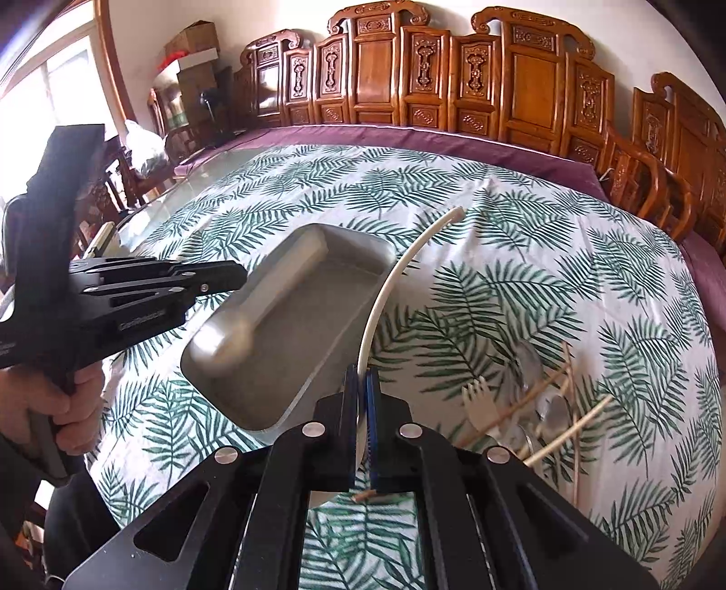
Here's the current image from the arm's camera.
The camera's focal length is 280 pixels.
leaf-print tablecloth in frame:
Yes.
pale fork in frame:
Yes.
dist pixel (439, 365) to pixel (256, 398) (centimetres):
16.6
